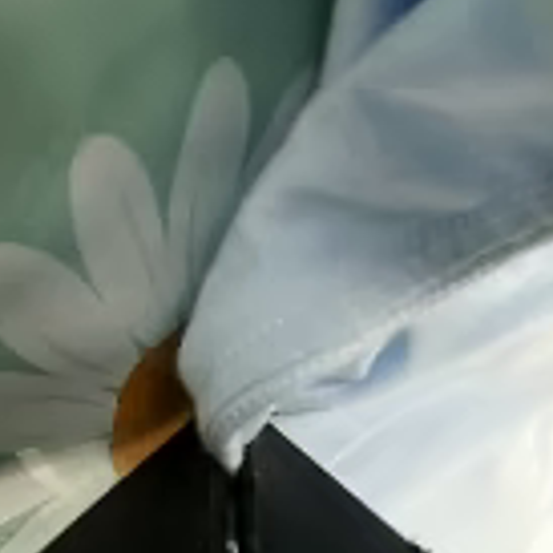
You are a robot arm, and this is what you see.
Guess how far the spot at (115, 58) is from the lens.
Answer:
4.8 inches
depth of the spot at (10, 163)
Answer:
4.7 inches
How far does the spot at (2, 102) lie from the point of view of this shot?
Answer:
4.5 inches
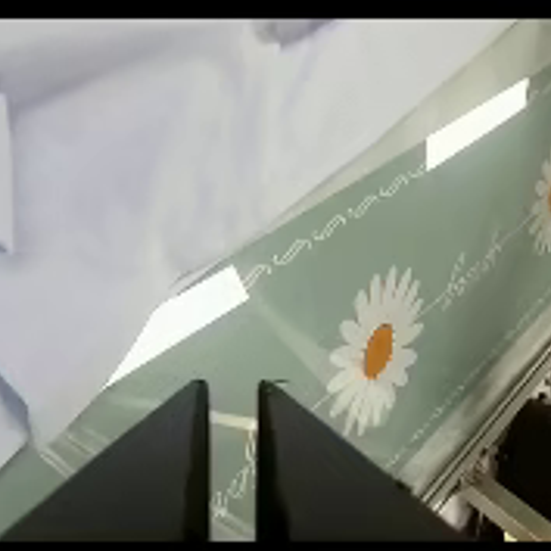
Guess how far the spot at (530, 484) is from the lens.
Answer:
28.1 inches
depth of the spot at (505, 138)
Answer:
22.9 inches
How far does the spot at (275, 281) lie from the point of view of this shot?
Answer:
15.7 inches
